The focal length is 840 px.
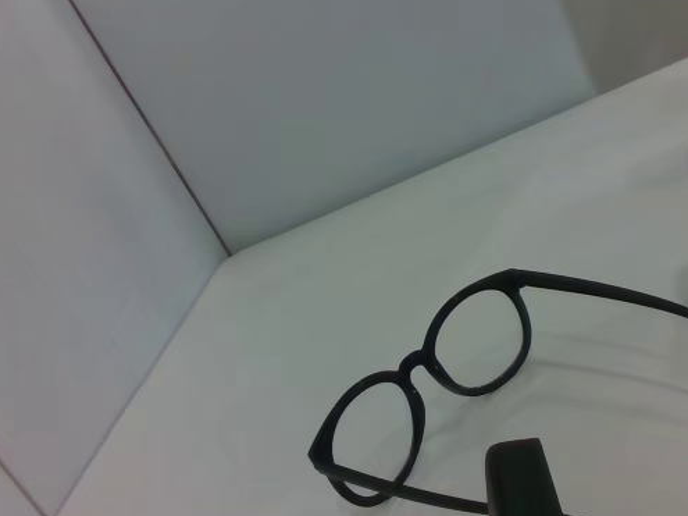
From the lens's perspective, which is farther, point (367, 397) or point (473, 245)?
point (473, 245)

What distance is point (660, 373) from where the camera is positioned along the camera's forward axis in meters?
0.381

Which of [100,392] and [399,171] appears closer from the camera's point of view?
[100,392]

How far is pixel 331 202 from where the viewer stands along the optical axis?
2.775 ft

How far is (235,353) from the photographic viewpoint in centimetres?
64.5

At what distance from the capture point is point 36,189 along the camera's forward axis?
0.643 metres

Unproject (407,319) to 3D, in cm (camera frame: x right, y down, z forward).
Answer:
(4.2, 4.0, 55.3)

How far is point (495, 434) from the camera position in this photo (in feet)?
1.311

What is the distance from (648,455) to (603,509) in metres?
0.032

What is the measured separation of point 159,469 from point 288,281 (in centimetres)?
23.4

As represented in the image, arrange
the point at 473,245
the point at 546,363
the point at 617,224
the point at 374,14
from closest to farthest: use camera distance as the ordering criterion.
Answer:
the point at 546,363 → the point at 617,224 → the point at 473,245 → the point at 374,14

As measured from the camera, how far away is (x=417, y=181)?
2.621 ft

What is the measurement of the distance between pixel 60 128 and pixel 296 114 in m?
0.218

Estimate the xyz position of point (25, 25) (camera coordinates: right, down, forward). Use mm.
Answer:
(-260, -190, 711)

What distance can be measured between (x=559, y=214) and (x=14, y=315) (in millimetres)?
374

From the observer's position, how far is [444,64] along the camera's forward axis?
2.544 feet

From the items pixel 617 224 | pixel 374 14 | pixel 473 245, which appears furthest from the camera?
pixel 374 14

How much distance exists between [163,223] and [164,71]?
14.5 cm

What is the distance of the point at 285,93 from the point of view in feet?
2.641

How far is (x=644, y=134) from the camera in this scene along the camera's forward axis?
633 mm

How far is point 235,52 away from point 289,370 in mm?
352

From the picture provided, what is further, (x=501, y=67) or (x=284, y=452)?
(x=501, y=67)

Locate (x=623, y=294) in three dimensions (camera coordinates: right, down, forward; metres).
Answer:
(0.127, 0.016, 0.384)
